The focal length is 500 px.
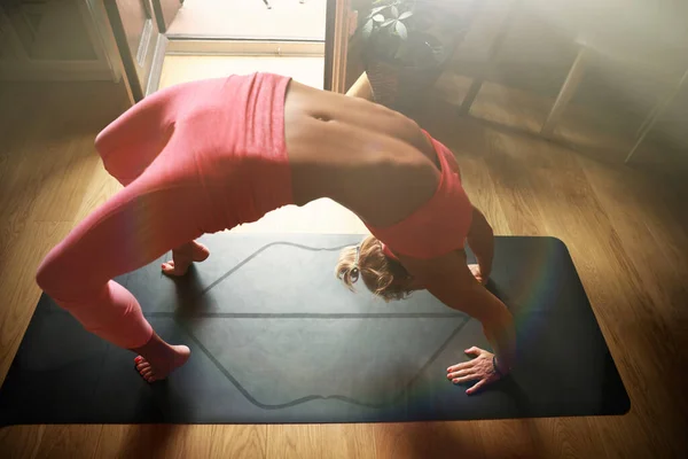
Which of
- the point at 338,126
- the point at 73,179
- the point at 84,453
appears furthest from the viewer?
the point at 73,179

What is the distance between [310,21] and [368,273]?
186 cm

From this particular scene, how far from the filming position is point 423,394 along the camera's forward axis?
1.50 metres

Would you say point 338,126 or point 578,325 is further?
point 578,325

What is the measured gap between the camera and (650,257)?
1920mm

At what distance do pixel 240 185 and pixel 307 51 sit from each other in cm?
184

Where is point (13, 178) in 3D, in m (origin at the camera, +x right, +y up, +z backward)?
(-1.29, 0.20, -1.95)

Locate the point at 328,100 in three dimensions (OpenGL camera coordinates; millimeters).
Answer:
(-34, 282, -1098)

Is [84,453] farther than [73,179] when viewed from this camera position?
No

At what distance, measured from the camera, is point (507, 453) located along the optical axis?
1.43m

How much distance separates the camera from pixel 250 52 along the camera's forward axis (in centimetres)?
262

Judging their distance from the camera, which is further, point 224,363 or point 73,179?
point 73,179

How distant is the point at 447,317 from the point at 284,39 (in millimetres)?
1703

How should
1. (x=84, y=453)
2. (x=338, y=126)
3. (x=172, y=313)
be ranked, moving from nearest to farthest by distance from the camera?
(x=338, y=126), (x=84, y=453), (x=172, y=313)

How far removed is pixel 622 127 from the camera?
2391 mm

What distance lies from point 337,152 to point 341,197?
0.35 ft

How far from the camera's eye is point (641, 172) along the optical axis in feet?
7.29

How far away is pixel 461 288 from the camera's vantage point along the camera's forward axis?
1.21 m

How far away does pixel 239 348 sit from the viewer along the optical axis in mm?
1553

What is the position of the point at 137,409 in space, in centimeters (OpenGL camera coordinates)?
(-59, -51, -143)

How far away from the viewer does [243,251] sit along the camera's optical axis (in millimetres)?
1794

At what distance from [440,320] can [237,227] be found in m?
0.81

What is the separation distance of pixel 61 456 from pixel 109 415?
14 centimetres
